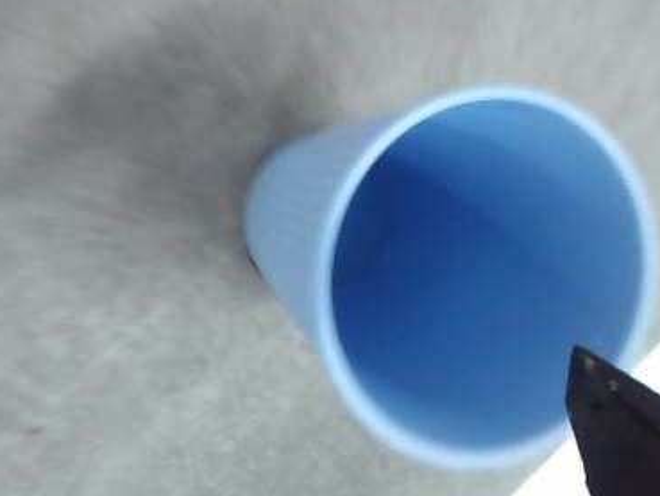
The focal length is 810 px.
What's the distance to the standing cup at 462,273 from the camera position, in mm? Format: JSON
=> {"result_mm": 239}
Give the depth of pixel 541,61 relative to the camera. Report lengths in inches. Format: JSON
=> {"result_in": 12.0}
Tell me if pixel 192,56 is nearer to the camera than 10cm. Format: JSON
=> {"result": false}
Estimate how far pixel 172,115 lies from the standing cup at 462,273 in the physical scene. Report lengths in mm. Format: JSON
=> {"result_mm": 104}
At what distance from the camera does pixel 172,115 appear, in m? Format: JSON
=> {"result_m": 0.259}
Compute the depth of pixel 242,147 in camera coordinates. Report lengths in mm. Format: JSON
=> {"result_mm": 269}
